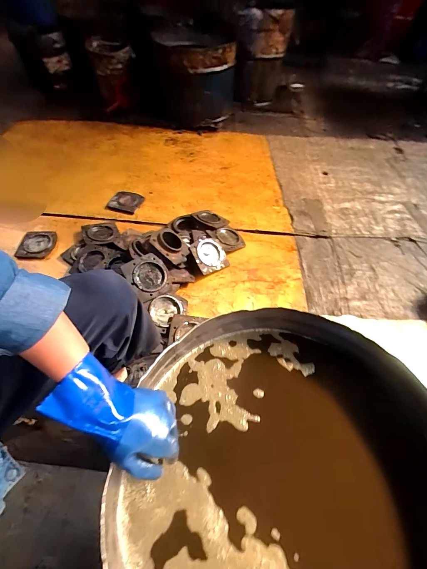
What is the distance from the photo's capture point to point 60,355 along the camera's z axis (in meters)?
0.37

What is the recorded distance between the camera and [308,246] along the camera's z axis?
143.7cm

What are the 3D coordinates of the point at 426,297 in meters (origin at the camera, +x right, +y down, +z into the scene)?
(0.950, 0.057, 1.223)

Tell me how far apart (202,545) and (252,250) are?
1.16 m

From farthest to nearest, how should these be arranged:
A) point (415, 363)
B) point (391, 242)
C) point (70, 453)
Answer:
point (391, 242), point (415, 363), point (70, 453)

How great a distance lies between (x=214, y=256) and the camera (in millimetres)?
1300

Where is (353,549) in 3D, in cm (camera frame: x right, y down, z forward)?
(26.5, 50.2, 52.1)

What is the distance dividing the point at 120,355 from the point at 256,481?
0.43m

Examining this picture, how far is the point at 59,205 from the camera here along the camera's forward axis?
76.73 inches

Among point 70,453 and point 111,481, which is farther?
point 70,453

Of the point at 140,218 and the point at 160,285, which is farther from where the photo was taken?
the point at 140,218

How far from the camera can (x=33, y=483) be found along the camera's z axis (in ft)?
2.32

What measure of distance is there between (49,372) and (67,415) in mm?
63

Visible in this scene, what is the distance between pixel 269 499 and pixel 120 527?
0.33 m

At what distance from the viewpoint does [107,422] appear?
0.39 metres

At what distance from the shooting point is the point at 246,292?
1203 mm

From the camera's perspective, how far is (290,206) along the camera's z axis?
5.670 feet

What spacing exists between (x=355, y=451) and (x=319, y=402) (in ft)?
0.37

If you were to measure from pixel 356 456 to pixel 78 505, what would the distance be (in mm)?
668

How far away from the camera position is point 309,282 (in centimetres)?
126.2

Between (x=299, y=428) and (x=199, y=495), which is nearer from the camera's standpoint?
(x=199, y=495)

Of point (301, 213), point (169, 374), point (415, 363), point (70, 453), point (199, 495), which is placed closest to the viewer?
point (199, 495)

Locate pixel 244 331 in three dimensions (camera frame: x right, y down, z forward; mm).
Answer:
(75, 116, 672)
